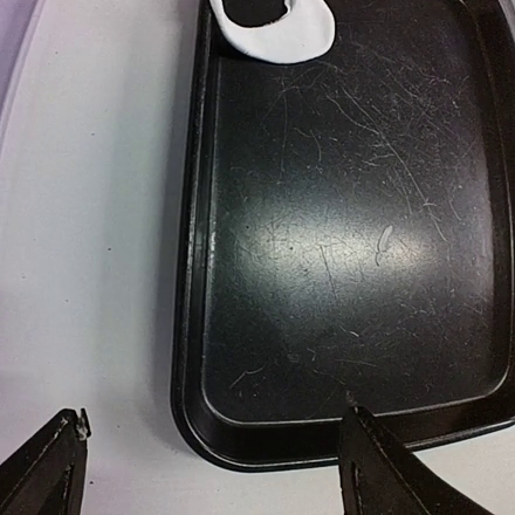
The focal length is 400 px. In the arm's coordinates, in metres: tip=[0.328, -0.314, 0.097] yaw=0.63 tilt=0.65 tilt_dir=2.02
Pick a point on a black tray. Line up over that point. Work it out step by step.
Black tray: pixel (363, 245)
Spot straight below the gripper: (191, 383)
Offset right in the picture ≈ 0.094 m
Offset up in the picture ≈ 0.064 m
Picture right, in the arm's axes = (cos(yaw), sin(yaw)) = (cos(0.63), sin(0.63)) = (0.808, 0.589)
Picture up, in the arm's axes = (-sin(yaw), cos(yaw)) = (-0.589, 0.808)
Move = offset right × picture right + offset up × picture up = 0.094 × (0.808, 0.589) + 0.064 × (-0.589, 0.808) = (0.038, 0.107) m
Target = tip + move = (0.328, -0.314) + (0.038, 0.107) = (0.366, -0.207) m
Distance to move = √(0.038² + 0.107²) = 0.114 m
Lined up to begin with (within 0.02 m)? 0.114 ≥ 0.02, so no
